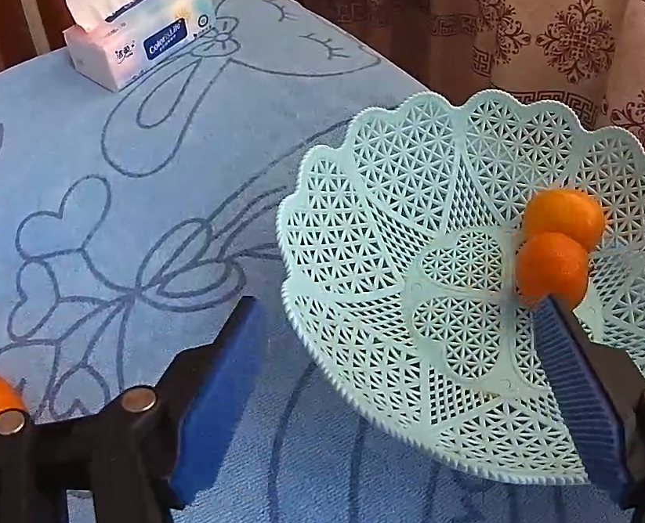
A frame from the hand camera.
Q: Give the depth of the white tissue pack at (136, 29) relative to the camera.
a. 362 mm
b. 117 mm
c. 206 mm
d. 67 mm
A: a. 362 mm
Q: Give the depth of the light blue terry cloth at (109, 209) relative to the camera.
a. 291 mm
b. 177 mm
c. 476 mm
A: a. 291 mm
Q: Give the depth of the spot at pixel (230, 51) relative to the camera.
a. 213 mm
b. 400 mm
A: b. 400 mm
Q: Give the depth of the spot at pixel (605, 275) relative to the camera.
a. 119 mm
b. 230 mm
c. 62 mm
d. 443 mm
A: b. 230 mm
Q: Give the depth of the spot at pixel (560, 265) relative to the camera.
a. 53 mm
b. 198 mm
c. 102 mm
d. 384 mm
A: b. 198 mm
